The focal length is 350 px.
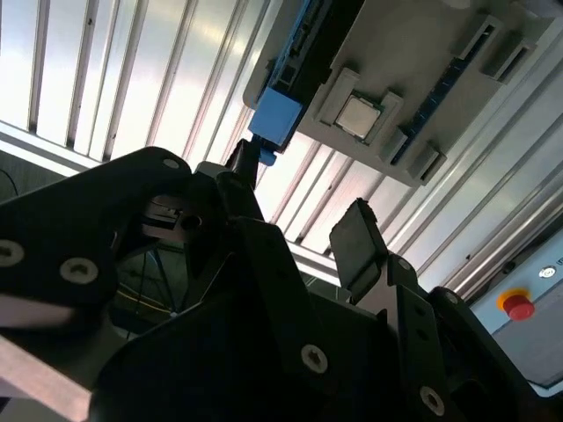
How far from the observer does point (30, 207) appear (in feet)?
0.226

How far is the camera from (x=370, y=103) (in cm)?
32.4

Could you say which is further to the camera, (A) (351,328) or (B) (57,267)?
(A) (351,328)

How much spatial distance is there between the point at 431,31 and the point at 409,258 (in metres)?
0.257

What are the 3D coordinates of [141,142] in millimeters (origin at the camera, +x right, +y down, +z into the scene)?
(-149, -72, 375)

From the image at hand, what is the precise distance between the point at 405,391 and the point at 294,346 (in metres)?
0.024

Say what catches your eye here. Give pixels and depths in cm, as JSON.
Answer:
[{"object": "red button", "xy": [518, 306], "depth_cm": 39.1}, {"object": "disk", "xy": [277, 119], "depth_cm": 19.0}]

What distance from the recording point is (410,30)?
0.976 feet

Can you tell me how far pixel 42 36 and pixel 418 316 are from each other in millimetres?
399

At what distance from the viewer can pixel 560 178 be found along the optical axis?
37.0 cm

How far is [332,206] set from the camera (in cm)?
40.3

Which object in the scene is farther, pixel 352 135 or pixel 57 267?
pixel 352 135

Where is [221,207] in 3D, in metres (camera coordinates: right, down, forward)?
(-0.017, 0.000, 0.102)

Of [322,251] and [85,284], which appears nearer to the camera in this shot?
[85,284]

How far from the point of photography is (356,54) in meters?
0.309

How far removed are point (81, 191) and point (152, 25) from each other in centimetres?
29.5

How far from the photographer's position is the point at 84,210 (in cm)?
7.5

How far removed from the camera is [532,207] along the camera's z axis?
1.278 feet
